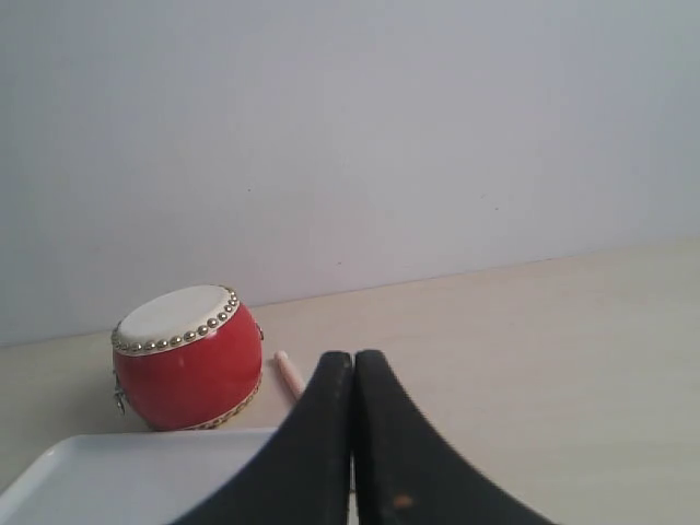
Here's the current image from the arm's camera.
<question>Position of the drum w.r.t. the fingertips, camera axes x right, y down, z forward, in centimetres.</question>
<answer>(-14.8, 7.2, 37.4)</answer>
